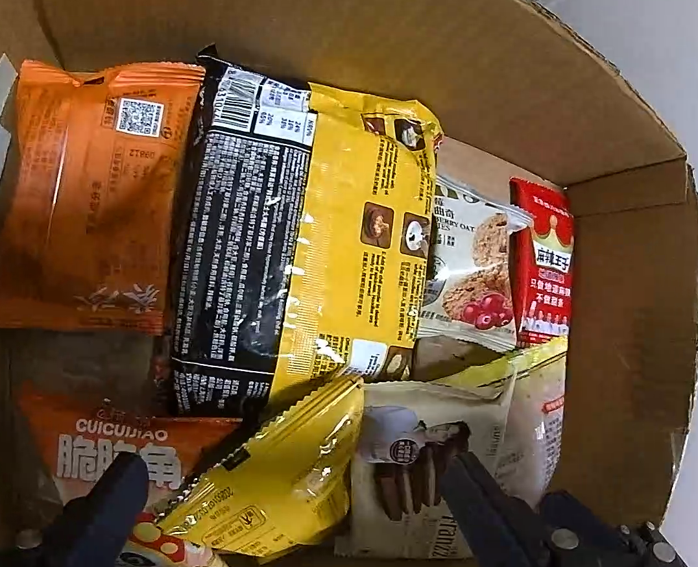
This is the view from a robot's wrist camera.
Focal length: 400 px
1. Estimate how far from the lens pixel (169, 257) is.
Looks like 4.6 in.
2. Estimate how far from the lens pixel (218, 303) is.
Looks like 4.6 in.
3. Estimate how far from the lens pixel (208, 137) is.
Looks like 4.7 in.
